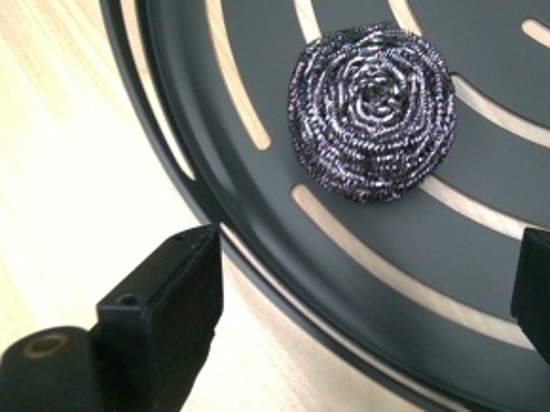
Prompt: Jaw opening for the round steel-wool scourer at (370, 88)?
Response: 5.6 centimeters

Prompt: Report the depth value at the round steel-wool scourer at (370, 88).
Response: 13.8 centimeters

